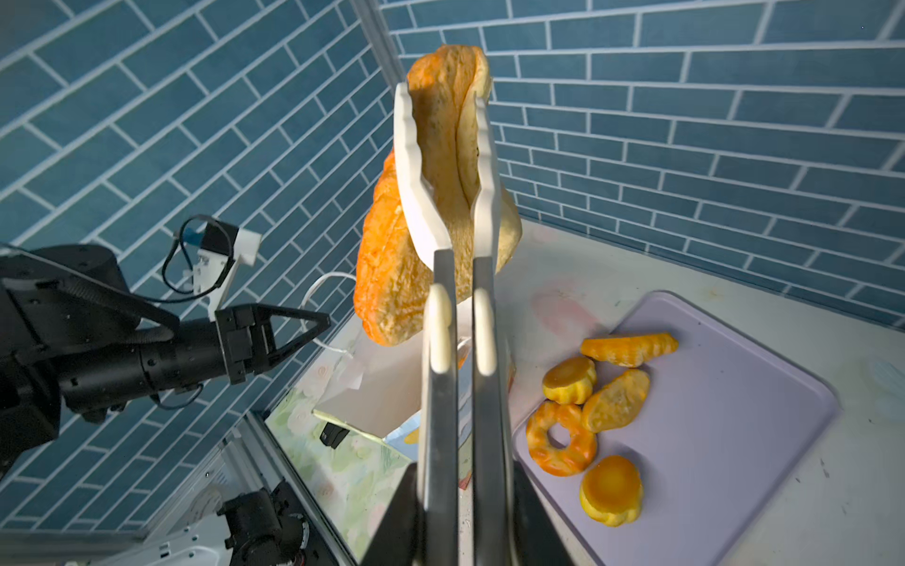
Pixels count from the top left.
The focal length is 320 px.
Prompt: The camera defines the axes x right, y down, z forward. What's the position of the pale croissant-like bread relative to it in cm?
Response: (-0.4, -9.9, 15.3)

Prompt: Using a camera-centered coordinate system with x right, y down, z forward, where is the smooth round bun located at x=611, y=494, in cm?
Response: (19.5, 23.9, 41.3)

